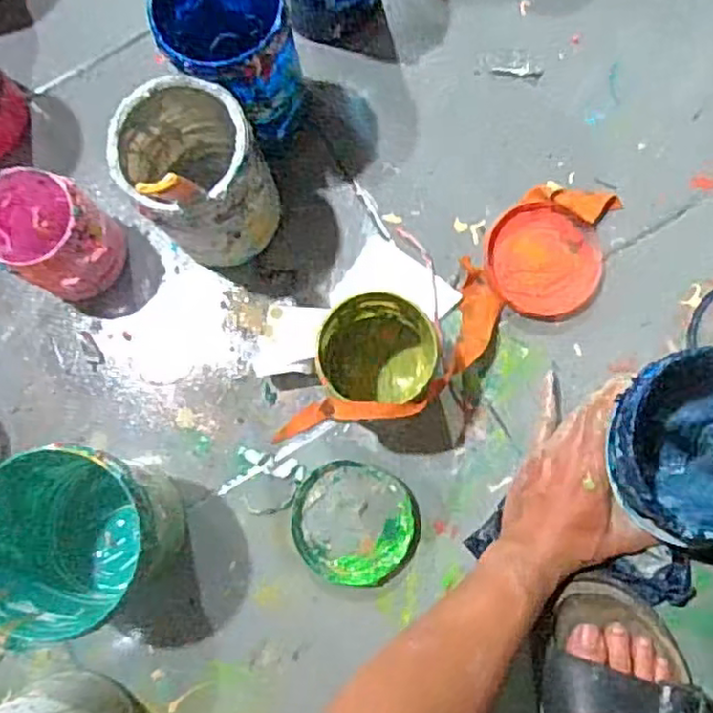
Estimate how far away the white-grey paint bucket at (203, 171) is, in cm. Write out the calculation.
Edge pixels: (131, 91), (263, 252)
Physical size ≈ 16.4 cm
Apparent size = √((263 - 131)² + (252 - 91)²) = 208 px
Focal length ≈ 680 px
Depth = focal length × physical size / apparent size = 680 × 16.4 / 208 = 53.6 cm
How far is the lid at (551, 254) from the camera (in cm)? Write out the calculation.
Edge pixels: (484, 260), (604, 260)
Physical size ≈ 10.3 cm
Apparent size = 604 - 484 = 120 px
Depth = focal length × physical size / apparent size = 680 × 10.3 / 120 = 58.4 cm
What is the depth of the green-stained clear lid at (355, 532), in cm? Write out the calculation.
Edge pixels: (290, 524), (420, 524)
Physical size ≈ 10.8 cm
Apparent size = 420 - 290 = 130 px
Depth = focal length × physical size / apparent size = 680 × 10.8 / 130 = 56.5 cm
